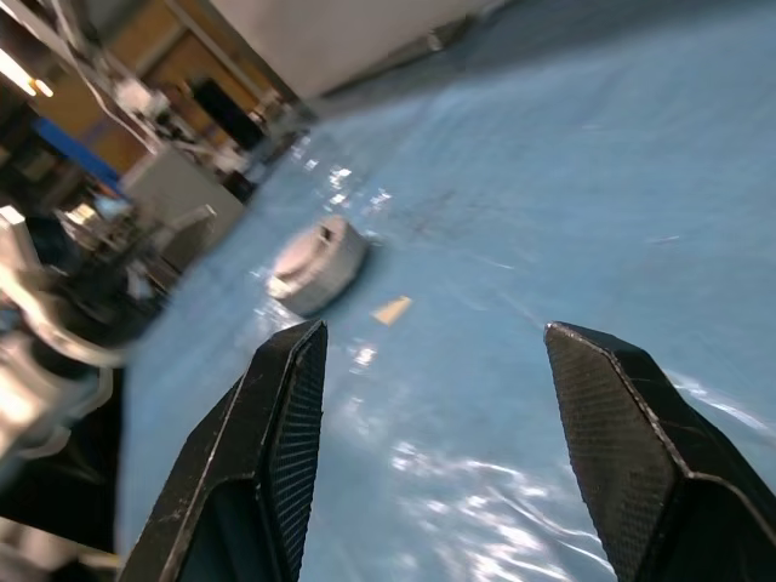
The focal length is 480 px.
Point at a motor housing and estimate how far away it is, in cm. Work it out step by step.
Location: (318, 264)
Opposite edges: (280, 302), (354, 228)
Apparent size = sqrt((354 - 280)^2 + (302 - 228)^2) = 105 px
Actual size: about 8.7 cm
Depth = focal length * actual size / apparent size = 480 * 8.7 / 105 = 39.8 cm
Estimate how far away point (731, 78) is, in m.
0.265
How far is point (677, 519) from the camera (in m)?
0.061
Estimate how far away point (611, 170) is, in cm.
28.1
